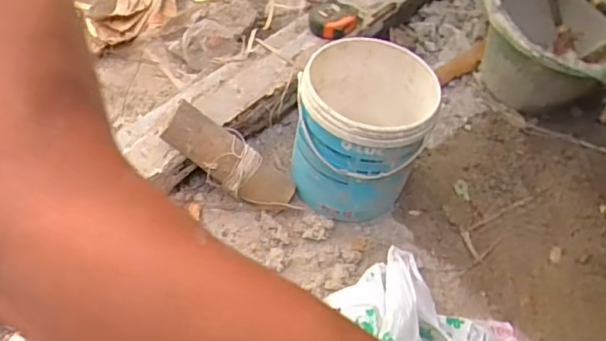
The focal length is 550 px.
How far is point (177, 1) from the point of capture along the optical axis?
1042mm

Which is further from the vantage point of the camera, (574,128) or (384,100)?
(574,128)

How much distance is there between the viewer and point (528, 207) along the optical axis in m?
0.813

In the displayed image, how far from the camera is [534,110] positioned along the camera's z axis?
2.915 ft

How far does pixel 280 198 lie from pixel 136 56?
393 mm

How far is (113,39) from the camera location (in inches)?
38.09

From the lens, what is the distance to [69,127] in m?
0.131

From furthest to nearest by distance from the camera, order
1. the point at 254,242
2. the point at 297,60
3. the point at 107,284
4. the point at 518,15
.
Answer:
the point at 518,15 → the point at 297,60 → the point at 254,242 → the point at 107,284

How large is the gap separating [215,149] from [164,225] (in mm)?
610

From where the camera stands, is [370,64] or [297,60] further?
[297,60]

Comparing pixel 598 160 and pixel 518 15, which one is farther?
pixel 518 15

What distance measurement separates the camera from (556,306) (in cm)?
69.1

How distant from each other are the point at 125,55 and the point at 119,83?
0.061 meters

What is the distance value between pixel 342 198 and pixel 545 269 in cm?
28.5

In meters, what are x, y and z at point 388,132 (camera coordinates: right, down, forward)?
(0.100, -0.045, 0.648)

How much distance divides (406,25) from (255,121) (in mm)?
376

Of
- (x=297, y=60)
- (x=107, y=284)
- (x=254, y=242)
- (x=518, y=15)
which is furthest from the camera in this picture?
(x=518, y=15)

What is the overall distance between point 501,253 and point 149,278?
2.299 ft

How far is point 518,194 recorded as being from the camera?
0.826m

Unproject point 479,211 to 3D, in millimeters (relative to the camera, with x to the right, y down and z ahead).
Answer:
(255, 60, 800)

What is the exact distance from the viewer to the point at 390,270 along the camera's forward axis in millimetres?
635

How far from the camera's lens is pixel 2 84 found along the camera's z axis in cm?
12.1

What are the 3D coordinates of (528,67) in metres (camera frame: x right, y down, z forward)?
(0.327, -0.150, 0.802)
